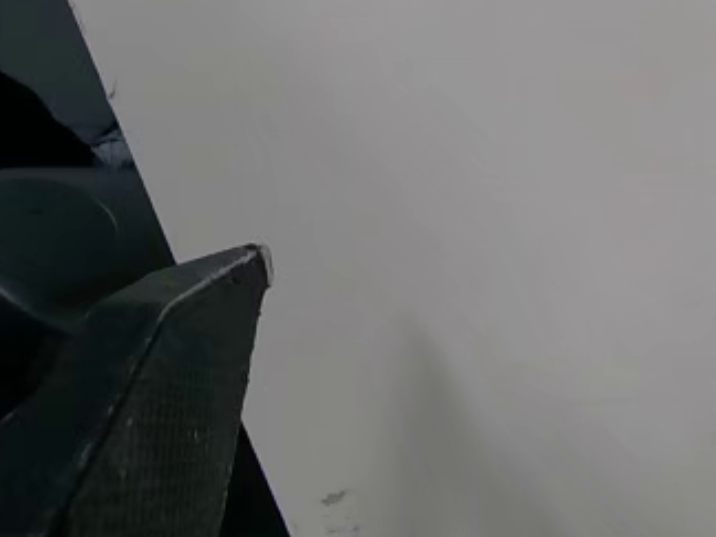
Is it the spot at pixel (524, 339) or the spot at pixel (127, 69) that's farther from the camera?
The spot at pixel (127, 69).
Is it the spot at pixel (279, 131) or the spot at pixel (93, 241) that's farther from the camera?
The spot at pixel (93, 241).
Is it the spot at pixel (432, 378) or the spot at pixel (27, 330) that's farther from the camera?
The spot at pixel (27, 330).
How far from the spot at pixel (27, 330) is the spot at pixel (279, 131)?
207 millimetres.
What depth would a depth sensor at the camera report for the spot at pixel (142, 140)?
197 millimetres.
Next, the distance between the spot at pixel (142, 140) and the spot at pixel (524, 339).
97 millimetres.
